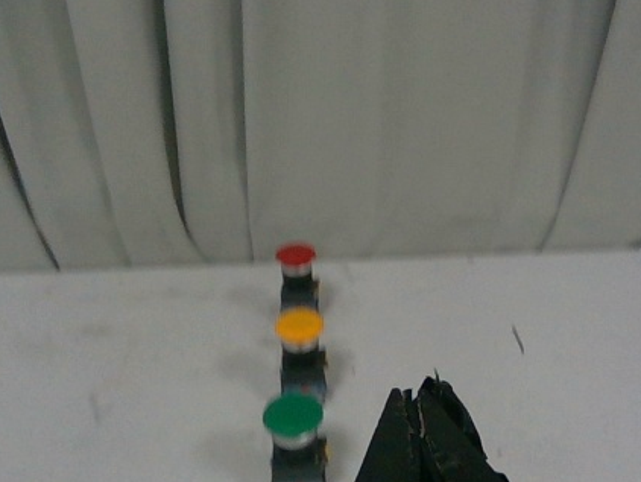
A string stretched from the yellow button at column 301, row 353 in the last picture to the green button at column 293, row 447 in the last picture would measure 9.9 cm.
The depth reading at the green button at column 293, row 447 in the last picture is 37.0 cm.
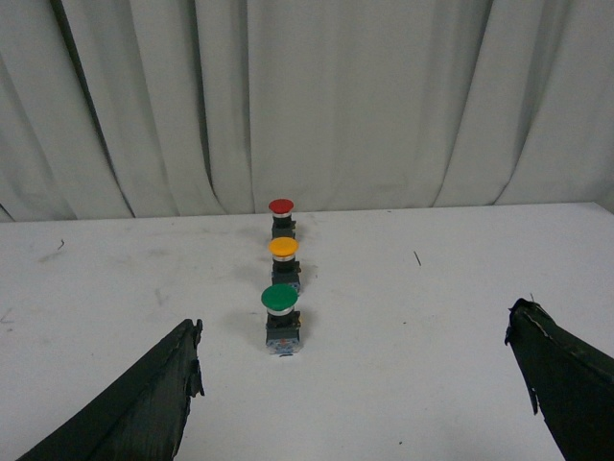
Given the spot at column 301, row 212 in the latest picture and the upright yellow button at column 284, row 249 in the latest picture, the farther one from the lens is the spot at column 301, row 212 in the latest picture.
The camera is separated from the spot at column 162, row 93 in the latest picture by 56.3 cm.
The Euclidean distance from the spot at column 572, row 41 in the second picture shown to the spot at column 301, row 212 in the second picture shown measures 48.8 cm.
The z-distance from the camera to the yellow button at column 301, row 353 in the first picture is 45.9 cm.
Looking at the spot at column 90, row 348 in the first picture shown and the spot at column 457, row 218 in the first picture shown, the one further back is the spot at column 457, row 218 in the first picture shown.
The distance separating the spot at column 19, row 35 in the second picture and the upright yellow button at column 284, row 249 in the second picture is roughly 47.1 cm.
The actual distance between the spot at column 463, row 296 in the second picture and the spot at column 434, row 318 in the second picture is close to 6.5 cm.
